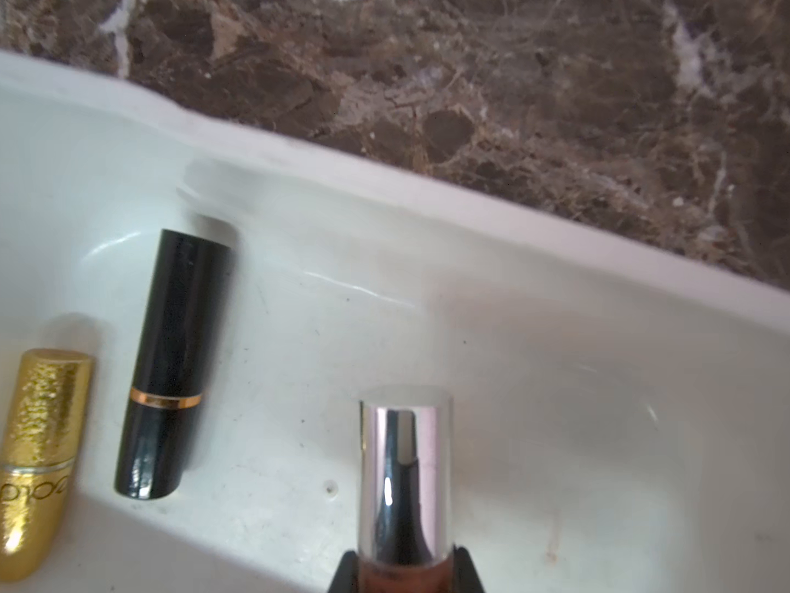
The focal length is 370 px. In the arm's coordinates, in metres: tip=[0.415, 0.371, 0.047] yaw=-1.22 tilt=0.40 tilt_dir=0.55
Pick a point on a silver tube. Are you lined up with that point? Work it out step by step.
Silver tube: pixel (420, 510)
Spot straight below the gripper: (401, 540)
Offset right in the picture ~ 0.005 m
Offset up in the picture ~ 0.016 m
Picture right, in the arm's axes = (cos(yaw), sin(yaw)) = (cos(-1.22), sin(-1.22)) = (0.344, -0.939)
Picture up, in the arm's axes = (-sin(yaw), cos(yaw)) = (0.939, 0.344)
Move = offset right * picture right + offset up * picture up = 0.005 * (0.344, -0.939) + 0.016 * (0.939, 0.344) = (0.017, 0.001) m
Target = tip + move = (0.415, 0.371) + (0.017, 0.001) = (0.432, 0.372) m
Length of the move = sqrt(0.017**2 + 0.001**2) = 0.017 m
Lined up (within 0.02 m)? 0.017 < 0.02, so yes
